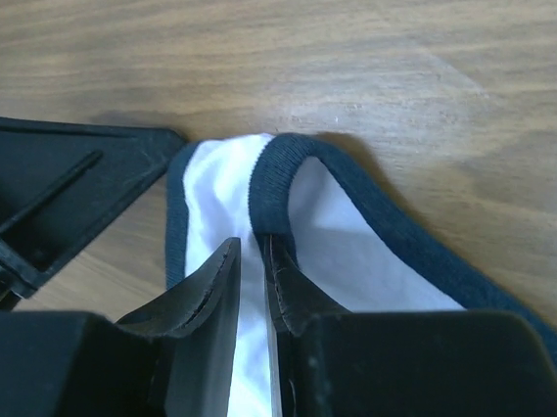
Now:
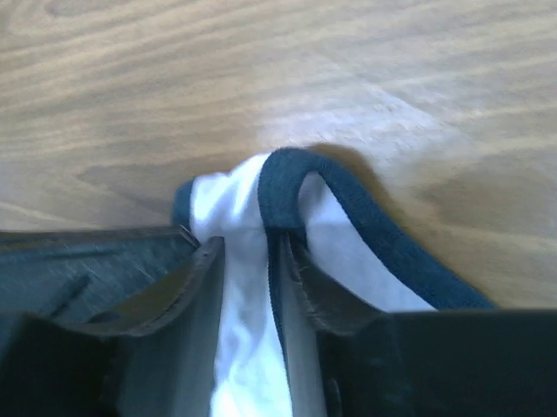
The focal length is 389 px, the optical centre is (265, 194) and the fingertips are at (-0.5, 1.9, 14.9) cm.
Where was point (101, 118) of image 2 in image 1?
[125, 61]
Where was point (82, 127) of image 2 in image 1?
[103, 68]
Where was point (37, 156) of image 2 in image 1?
[51, 95]
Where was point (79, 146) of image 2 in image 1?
[96, 88]
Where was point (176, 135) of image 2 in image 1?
[203, 84]
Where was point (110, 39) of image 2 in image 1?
out of view
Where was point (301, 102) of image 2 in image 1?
[343, 59]
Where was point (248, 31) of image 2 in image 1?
out of view
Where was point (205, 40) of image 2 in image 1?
out of view
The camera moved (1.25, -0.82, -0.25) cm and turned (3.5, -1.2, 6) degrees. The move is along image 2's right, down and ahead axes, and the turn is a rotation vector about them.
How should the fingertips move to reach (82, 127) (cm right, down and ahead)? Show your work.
Same point in image 1: (103, 68)
Lens distortion: small
With the camera's turn undone = (103, 68) rotated by (-3.5, 1.2, -6) degrees = (104, 111)
Parallax in x = 104 - 82 = 22 px
Pixels from centre = 104 - 265 = -161 px
Depth = (focal length * move right - pixels from centre * move ahead) / parallax = (389 * 1.25 - (-161) * (-0.25)) / 22 = (486.25 - 40.25) / 22 = 446 / 22 = 20.3 cm
Right of the camera = (x - centre x) * depth / focal length = (82 - 265) * 20.3 / 389 = -9.5 cm
Down from the camera = (y - centre y) * depth / focal length = (127 - 194) * 20.3 / 389 = -3.5 cm
Offset = (right, down, depth) - fingertips = (-9.5, -3.5, 20.3) - (-0.5, 1.9, 14.9) = (-9.0, -5.4, 5.4) cm
Would the fingertips close on that exact spot? no
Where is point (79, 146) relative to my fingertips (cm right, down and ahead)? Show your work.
Same point in image 1: (96, 88)
Lens distortion: small
With the camera's turn undone = (96, 88) rotated by (-3.5, 1.2, -6) degrees = (99, 131)
Parallax in x = 99 - 79 = 20 px
Pixels from centre = 99 - 265 = -166 px
Depth = (focal length * move right - pixels from centre * move ahead) / parallax = (389 * 1.25 - (-166) * (-0.25)) / 20 = (486.25 - 41.5) / 20 = 444.75 / 20 = 22.2 cm
Right of the camera = (x - centre x) * depth / focal length = (79 - 265) * 22.2 / 389 = -10.6 cm
Down from the camera = (y - centre y) * depth / focal length = (146 - 194) * 22.2 / 389 = -2.7 cm
Offset = (right, down, depth) - fingertips = (-10.6, -2.7, 22.2) - (-0.5, 1.9, 14.9) = (-10.1, -4.6, 7.3) cm
Would the fingertips close on that exact spot? no
